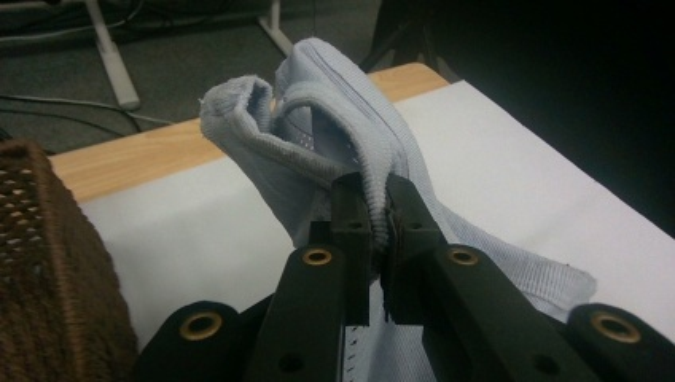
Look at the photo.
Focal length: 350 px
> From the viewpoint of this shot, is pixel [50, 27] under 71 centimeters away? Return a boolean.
false
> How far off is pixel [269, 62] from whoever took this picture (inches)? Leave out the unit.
62.4
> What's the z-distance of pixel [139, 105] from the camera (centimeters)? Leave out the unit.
126.3
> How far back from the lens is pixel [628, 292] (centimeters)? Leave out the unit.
36.5
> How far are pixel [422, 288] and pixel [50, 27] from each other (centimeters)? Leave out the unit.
202.2
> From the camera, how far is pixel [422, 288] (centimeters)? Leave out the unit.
7.7
